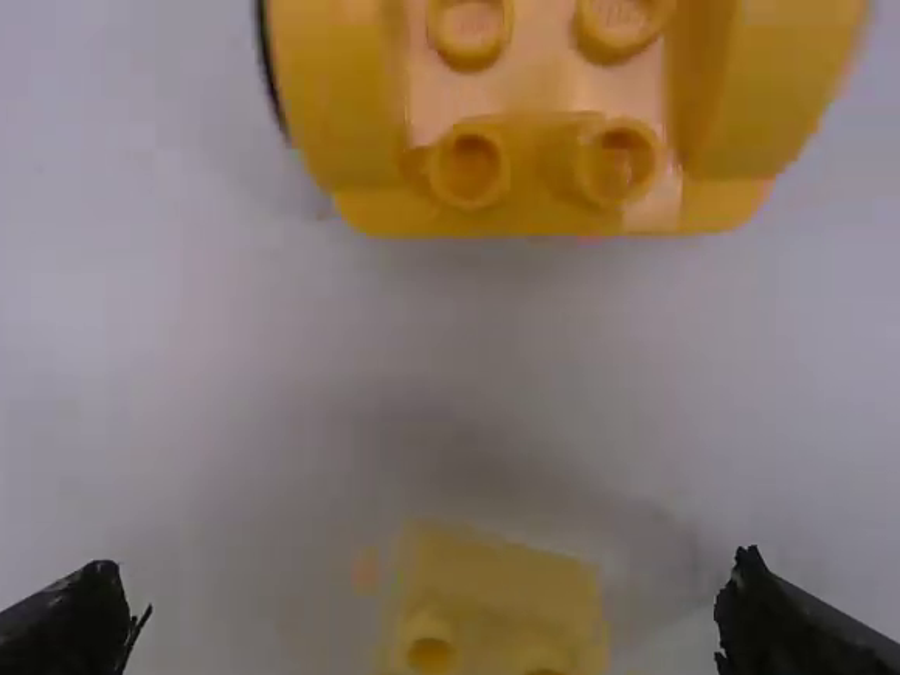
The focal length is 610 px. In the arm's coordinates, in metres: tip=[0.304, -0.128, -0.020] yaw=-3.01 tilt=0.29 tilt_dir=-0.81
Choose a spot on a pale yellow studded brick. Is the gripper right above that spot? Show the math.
Pale yellow studded brick: pixel (497, 643)
Where the gripper would land: (419, 598)
Error right in the picture ~ 0.013 m
Error up in the picture ~ -0.004 m
Picture right, in the arm's axes = (cos(yaw), sin(yaw)) = (cos(-3.01), sin(-3.01)) = (-0.991, -0.131)
Picture up, in the arm's axes = (-sin(yaw), cos(yaw)) = (0.131, -0.991)
Move = error right * picture right + error up * picture up = 0.013 * (-0.991, -0.131) + (-0.004) * (0.131, -0.991) = (-0.013, 0.002) m
New position = tip + move = (0.304, -0.128) + (-0.013, 0.002) = (0.291, -0.126) m
Distance to move = sqrt((-0.013)**2 + 0.002**2) = 0.013 m
Lined up (within 0.02 m)? 0.013 < 0.02, so yes
